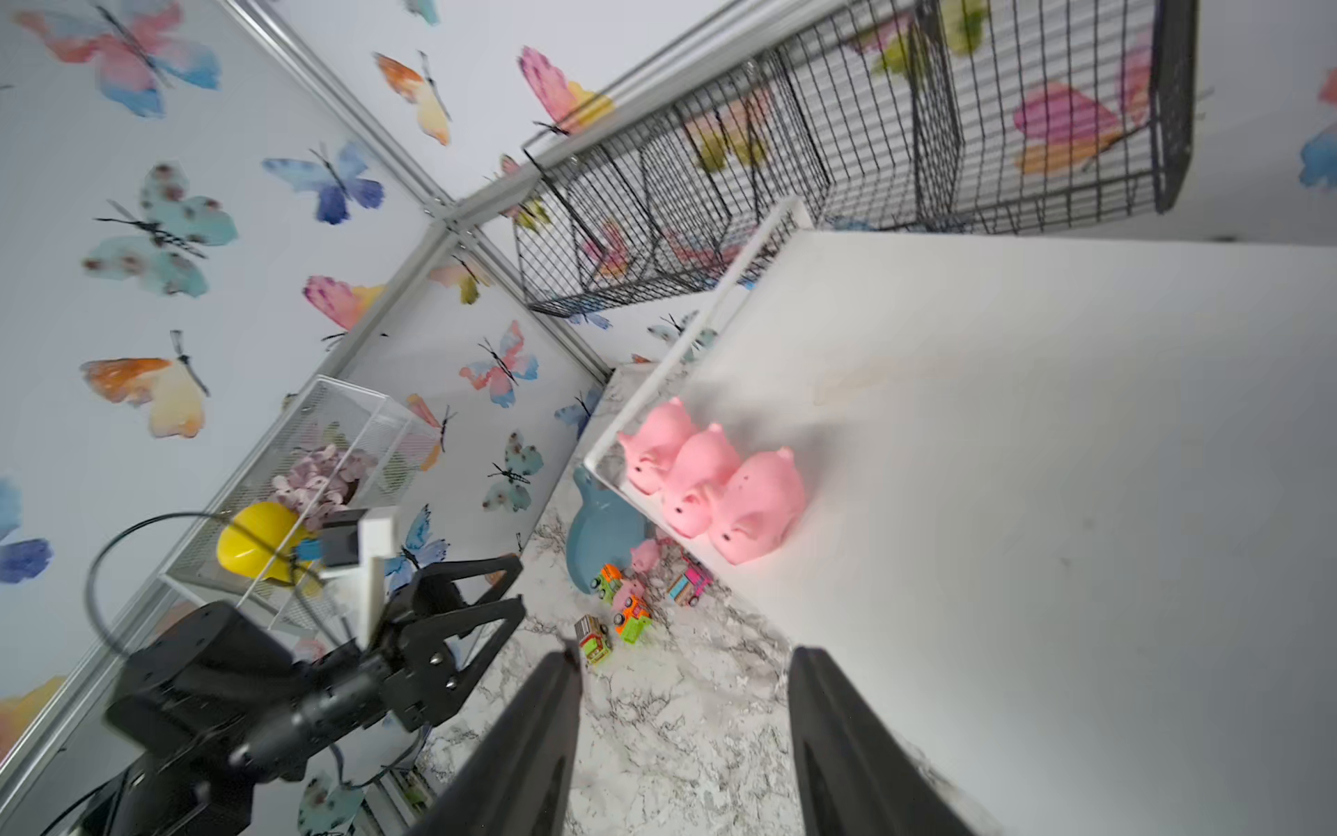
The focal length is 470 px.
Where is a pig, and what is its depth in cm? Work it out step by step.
Location: (707, 462)
Opposite edges: (673, 528), (723, 432)
Apparent span = √((723 − 673)² + (528 − 432)²) = 108 px
Physical span ≈ 4.7 cm
Depth = focal length × physical span / apparent span = 470 × 4.7 / 108 = 20.5 cm
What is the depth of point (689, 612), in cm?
58.7
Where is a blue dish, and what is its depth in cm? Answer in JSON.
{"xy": [610, 527], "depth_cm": 73.4}
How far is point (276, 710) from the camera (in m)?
0.304
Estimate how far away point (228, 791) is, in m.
0.296
